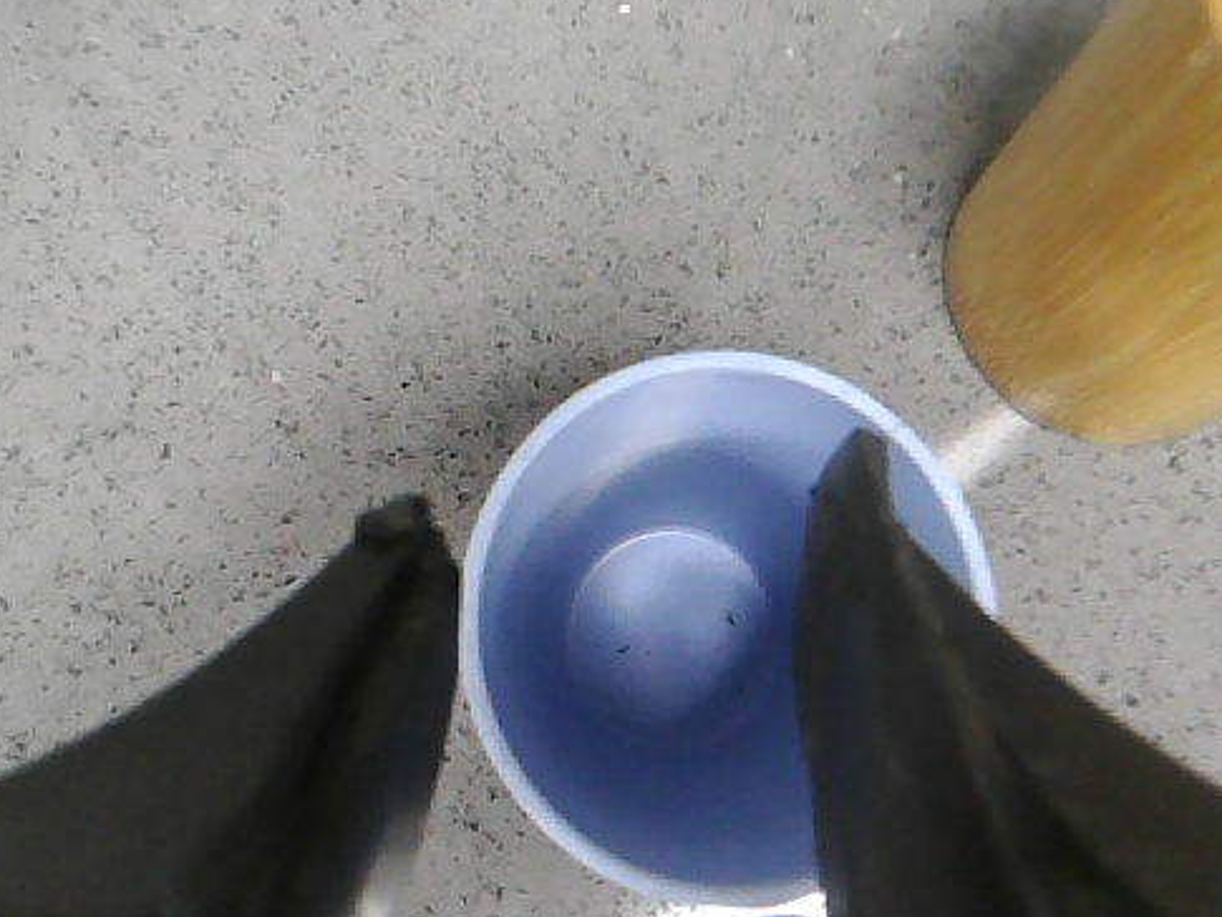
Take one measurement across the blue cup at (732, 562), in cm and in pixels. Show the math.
Real size ≈ 7.5 cm
Edges: (557, 840), (845, 385)
Size in pixels = √((845 - 557)² + (840 - 385)²) = 538 px
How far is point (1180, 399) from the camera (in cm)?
25.6
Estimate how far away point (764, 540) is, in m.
0.261
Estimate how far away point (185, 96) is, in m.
0.311
